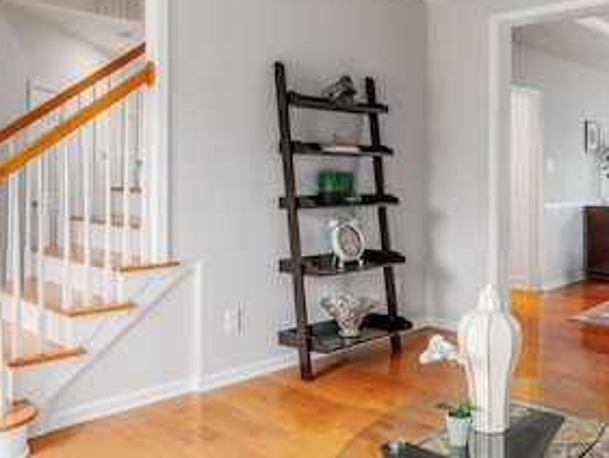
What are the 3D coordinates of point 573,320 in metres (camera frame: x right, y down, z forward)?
(2.16, 0.72, 5.05)

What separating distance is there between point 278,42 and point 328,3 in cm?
53

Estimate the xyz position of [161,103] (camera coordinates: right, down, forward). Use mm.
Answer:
(-715, -651, 3341)

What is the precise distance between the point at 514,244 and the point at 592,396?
4.46 m

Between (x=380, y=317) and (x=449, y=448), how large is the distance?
2.45 metres

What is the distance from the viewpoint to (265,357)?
3900mm

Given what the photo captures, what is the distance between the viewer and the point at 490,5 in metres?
4.40

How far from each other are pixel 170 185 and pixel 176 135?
0.26 meters

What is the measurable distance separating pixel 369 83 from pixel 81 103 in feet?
5.91

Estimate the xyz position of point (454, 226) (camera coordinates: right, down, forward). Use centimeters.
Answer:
(113, -2, 473)

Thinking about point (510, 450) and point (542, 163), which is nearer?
point (510, 450)

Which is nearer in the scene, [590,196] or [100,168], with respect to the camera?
[100,168]

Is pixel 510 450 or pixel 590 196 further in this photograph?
pixel 590 196

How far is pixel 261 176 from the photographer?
3837 millimetres

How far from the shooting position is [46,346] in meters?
3.17

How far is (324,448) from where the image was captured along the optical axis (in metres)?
2.83

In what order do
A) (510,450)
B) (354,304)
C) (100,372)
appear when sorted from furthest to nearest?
(354,304) → (100,372) → (510,450)

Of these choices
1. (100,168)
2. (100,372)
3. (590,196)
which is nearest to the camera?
(100,372)

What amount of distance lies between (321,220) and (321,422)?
4.72ft

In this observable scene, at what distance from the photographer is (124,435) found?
305 centimetres

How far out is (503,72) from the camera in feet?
14.6

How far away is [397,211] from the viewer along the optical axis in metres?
4.67

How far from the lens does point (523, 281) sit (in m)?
6.35
